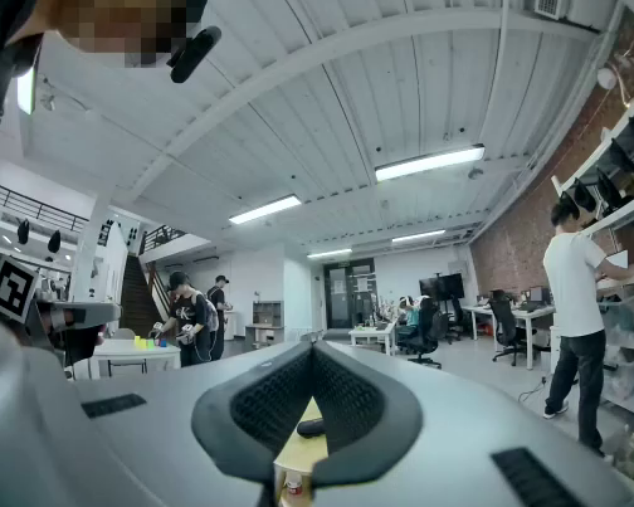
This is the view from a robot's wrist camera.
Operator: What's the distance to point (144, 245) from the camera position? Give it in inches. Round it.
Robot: 261 in
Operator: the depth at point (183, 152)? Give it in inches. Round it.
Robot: 74 in
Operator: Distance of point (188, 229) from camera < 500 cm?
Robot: yes
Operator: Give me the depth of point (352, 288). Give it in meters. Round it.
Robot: 5.92 m
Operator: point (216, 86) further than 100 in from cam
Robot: no
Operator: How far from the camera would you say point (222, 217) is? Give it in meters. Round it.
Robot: 3.58 m
